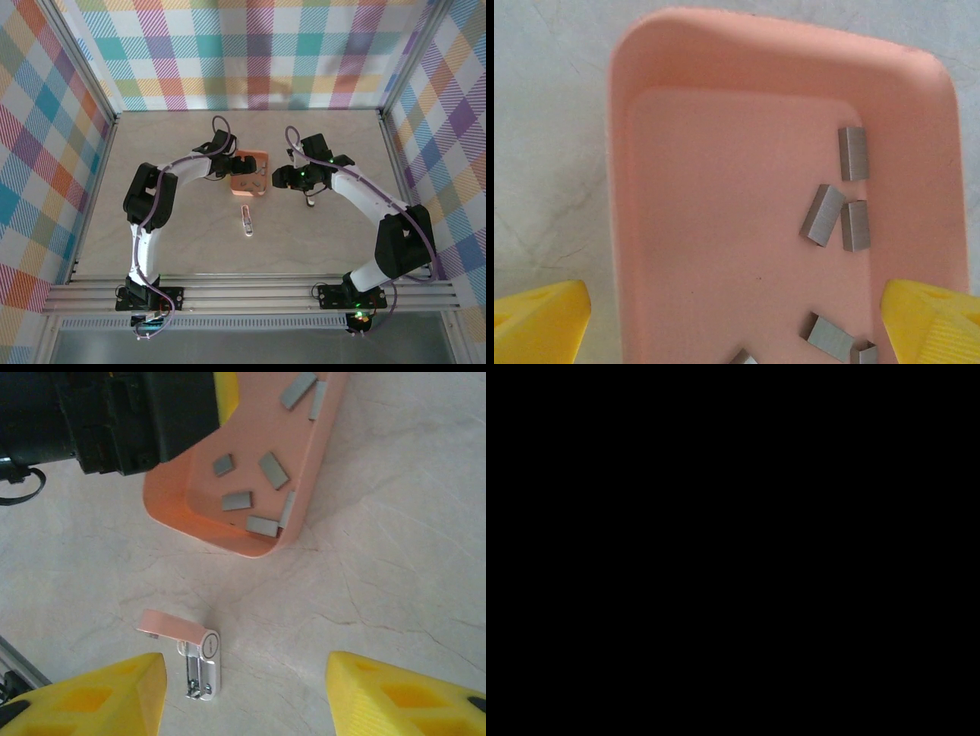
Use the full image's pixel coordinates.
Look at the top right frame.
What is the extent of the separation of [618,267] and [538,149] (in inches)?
1.89

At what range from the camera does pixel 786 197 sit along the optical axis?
5.25 inches

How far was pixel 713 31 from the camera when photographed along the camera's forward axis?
0.080 meters

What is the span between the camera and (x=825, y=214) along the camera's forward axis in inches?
5.35

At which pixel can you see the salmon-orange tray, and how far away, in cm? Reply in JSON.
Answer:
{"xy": [721, 68], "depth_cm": 10.3}

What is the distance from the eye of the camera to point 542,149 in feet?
0.319

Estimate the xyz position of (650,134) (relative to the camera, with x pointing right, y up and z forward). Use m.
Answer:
(-0.031, 0.018, 0.112)

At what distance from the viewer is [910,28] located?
0.174 metres

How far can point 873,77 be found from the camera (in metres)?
0.121

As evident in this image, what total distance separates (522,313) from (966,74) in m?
0.261

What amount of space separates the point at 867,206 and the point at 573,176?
0.135 metres

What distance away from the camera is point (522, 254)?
0.095 meters

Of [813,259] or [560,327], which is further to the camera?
[813,259]

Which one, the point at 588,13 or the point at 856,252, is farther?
the point at 856,252

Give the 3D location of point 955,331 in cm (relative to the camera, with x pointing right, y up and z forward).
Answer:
(4.8, -3.2, 6.4)

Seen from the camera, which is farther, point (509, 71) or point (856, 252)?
point (856, 252)

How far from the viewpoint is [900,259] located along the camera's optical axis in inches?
5.51

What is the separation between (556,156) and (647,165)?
3.0cm
